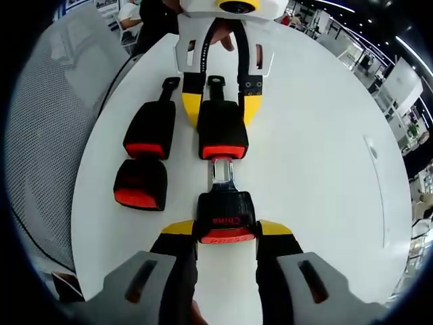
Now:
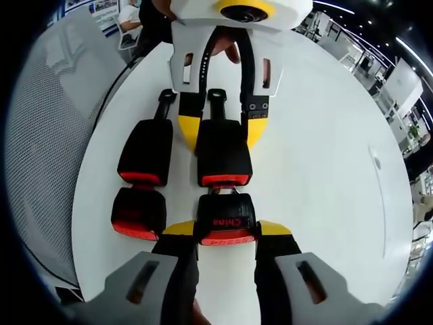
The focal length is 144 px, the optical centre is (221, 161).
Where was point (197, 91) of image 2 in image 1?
[199, 71]
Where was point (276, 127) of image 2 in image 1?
[272, 111]
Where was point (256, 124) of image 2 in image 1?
[252, 100]
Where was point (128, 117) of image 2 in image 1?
[133, 102]
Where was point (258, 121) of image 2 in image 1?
[253, 97]
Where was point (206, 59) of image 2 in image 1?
[206, 45]
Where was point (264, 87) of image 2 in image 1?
[257, 68]
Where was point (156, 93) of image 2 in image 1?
[159, 81]
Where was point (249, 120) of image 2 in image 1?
[246, 97]
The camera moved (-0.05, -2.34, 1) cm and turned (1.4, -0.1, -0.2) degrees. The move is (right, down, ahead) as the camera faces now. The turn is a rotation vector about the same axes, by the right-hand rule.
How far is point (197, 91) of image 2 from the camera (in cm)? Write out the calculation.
Match in image 1: (199, 71)
Lens distortion: too large to triangulate
Depth by eye ≈ 10.8 cm
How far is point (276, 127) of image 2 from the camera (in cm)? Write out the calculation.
Match in image 1: (272, 111)
Lens distortion: too large to triangulate
Depth by eye ≈ 19.2 cm
